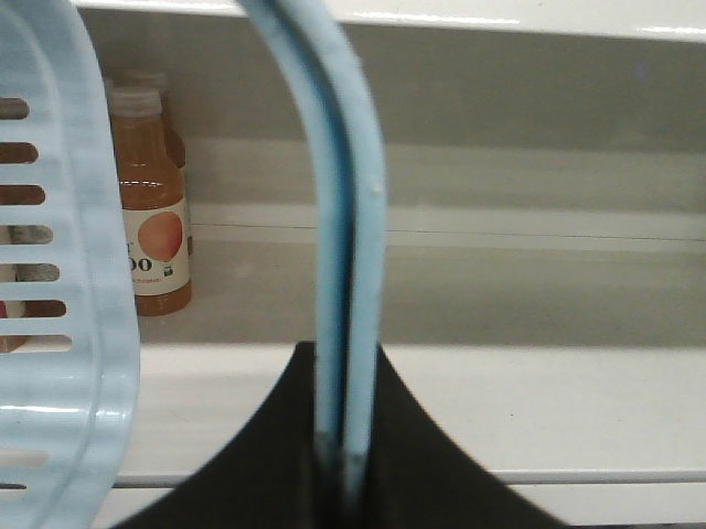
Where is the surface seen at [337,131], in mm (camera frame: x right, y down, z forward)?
(0, -17, 83)

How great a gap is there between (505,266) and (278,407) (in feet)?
1.722

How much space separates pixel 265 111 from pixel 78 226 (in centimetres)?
37.6

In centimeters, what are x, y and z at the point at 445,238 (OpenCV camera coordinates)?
(12.0, -0.2, 61.8)

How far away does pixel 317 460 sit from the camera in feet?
0.251

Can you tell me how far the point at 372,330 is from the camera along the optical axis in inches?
3.33

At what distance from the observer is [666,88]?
0.584 metres

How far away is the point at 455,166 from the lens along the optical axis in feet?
2.030

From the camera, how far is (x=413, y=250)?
592 millimetres

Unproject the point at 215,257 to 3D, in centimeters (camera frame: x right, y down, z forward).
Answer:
(-12.5, 1.7, 55.3)

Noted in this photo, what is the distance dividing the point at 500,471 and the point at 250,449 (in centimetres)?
30.7

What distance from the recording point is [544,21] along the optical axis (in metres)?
0.266

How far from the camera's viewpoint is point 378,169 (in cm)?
8.3

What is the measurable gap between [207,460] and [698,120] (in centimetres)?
60.4

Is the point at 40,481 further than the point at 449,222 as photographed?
No

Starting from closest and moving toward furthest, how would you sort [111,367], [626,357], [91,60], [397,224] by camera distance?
[91,60] → [111,367] → [626,357] → [397,224]

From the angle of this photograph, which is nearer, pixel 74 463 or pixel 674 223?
pixel 74 463

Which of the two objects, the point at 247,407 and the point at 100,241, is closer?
the point at 100,241

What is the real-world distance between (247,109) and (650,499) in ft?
1.531

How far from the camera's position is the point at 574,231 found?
658 millimetres

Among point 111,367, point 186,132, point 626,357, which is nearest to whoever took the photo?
point 111,367

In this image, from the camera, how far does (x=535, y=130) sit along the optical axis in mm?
601

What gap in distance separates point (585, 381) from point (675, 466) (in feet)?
0.267
